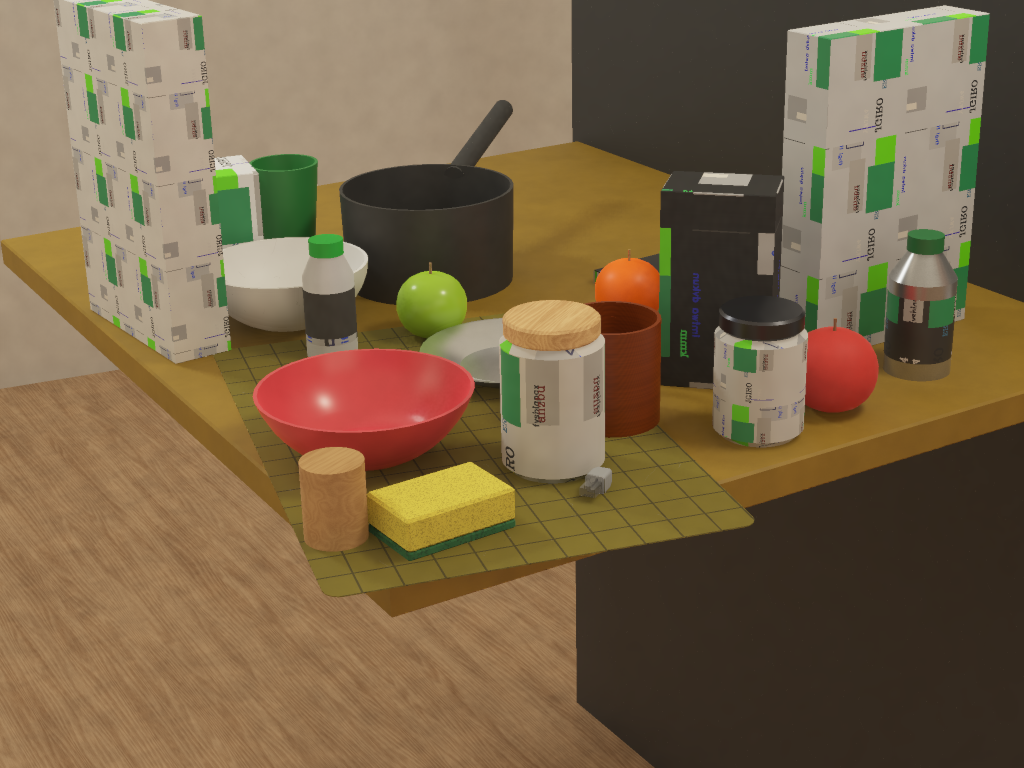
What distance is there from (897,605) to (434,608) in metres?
1.107

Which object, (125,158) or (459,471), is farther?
(125,158)

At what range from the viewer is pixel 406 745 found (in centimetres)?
244.0

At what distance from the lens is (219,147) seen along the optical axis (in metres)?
3.754

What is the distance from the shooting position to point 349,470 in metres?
1.143

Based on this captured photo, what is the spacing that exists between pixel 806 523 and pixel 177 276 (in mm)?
834

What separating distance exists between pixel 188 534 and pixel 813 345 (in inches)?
76.37

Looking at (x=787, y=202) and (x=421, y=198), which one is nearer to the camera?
(x=787, y=202)

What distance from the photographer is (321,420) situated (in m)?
1.343

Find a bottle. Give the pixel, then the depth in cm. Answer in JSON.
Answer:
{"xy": [920, 310], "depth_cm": 140.0}

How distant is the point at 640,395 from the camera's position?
1.320 metres

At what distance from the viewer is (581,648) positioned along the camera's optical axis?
2.487 meters

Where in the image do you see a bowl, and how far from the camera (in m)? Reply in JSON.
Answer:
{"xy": [366, 403], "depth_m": 1.362}

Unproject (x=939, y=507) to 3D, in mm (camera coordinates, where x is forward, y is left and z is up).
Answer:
(1758, -440, -127)

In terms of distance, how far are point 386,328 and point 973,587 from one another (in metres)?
0.663

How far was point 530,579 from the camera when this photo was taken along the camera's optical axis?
113.74 inches

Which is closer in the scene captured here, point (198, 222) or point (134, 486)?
point (198, 222)

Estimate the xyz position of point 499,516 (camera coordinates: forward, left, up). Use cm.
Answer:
(117.5, 0.9, -9.1)

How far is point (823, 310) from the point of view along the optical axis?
1.452 m
